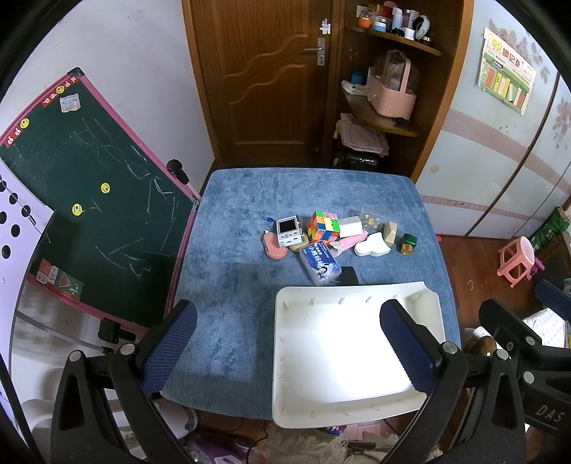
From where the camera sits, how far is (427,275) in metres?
0.437

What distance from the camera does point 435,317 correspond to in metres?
0.321

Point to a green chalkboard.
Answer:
(89,199)

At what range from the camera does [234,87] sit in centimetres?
110.4

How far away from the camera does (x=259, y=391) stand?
32.6cm

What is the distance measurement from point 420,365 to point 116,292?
57.0 centimetres

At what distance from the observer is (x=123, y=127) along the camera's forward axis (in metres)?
0.431

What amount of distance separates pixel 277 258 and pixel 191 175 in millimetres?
1063

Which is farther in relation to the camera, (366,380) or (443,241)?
(443,241)

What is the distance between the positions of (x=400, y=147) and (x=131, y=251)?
117.1cm

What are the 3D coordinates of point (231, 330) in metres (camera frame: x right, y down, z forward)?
(-0.105, 0.177, 0.390)

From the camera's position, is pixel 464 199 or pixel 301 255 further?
pixel 464 199

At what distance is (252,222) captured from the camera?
52.4 centimetres

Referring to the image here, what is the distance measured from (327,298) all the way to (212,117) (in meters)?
1.423

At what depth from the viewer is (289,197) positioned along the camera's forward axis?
565 mm

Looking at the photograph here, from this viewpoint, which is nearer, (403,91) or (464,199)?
(403,91)

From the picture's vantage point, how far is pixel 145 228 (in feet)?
1.694

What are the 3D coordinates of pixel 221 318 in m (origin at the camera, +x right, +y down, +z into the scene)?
(-0.127, 0.158, 0.402)
